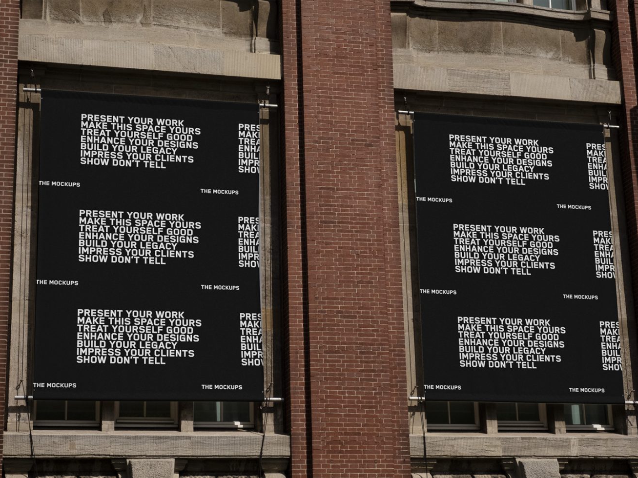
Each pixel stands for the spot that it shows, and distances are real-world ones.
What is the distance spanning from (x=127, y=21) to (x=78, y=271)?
15.5ft

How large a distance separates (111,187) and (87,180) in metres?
0.42

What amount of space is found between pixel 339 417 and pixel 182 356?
2.83 m

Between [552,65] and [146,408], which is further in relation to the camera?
[552,65]

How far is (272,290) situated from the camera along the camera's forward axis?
19.4 metres

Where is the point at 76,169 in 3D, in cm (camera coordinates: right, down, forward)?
(-412, -118, 1880)

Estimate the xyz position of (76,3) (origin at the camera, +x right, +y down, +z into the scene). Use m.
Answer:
(-4.32, -4.20, 19.66)

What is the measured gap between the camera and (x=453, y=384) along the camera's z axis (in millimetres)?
19426

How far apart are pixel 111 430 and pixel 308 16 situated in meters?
8.26

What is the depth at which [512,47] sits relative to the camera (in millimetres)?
21675

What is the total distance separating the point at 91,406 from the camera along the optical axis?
59.8ft

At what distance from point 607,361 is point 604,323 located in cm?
72

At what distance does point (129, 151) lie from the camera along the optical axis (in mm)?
19213

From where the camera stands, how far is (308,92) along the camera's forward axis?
20.0m

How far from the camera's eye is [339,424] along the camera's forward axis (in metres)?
18.6

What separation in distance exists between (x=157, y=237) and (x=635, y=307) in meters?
9.18

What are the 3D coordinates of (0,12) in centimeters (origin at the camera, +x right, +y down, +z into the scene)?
(-547, -389, 1899)

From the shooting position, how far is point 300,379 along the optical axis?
1880 centimetres

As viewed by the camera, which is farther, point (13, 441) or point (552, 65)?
point (552, 65)

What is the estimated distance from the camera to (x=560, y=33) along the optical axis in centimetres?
2204
